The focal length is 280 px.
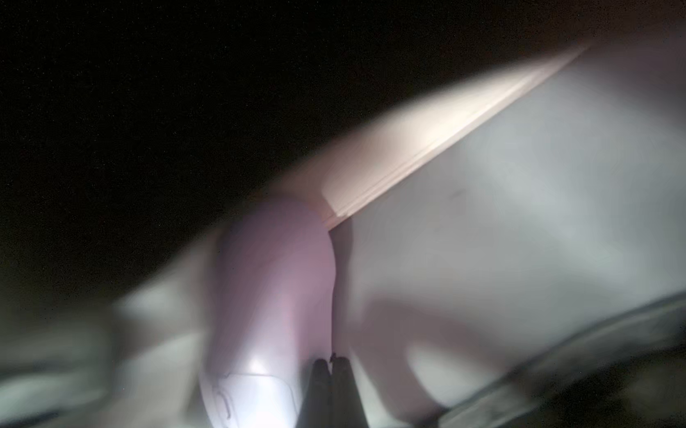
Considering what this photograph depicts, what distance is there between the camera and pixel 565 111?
0.069m

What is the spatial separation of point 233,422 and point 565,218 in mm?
114

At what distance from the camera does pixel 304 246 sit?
0.090 meters

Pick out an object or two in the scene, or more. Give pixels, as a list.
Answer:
- pale lilac mouse [273,298]

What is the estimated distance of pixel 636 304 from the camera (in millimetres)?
80

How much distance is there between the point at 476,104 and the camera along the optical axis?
77mm

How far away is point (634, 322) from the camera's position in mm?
82

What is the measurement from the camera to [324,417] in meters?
0.068

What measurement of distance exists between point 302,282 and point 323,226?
0.75 inches

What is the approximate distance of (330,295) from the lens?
9.8cm

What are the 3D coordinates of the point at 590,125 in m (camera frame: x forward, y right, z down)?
(0.066, 0.056, -0.019)

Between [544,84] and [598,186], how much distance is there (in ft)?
0.089

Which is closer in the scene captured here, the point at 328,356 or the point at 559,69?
the point at 559,69

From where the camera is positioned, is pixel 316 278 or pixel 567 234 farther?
pixel 316 278

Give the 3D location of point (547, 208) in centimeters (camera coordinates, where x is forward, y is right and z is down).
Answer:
(7.2, 5.1, -0.1)

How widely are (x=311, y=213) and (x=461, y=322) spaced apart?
5.9cm

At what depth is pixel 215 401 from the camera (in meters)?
0.091
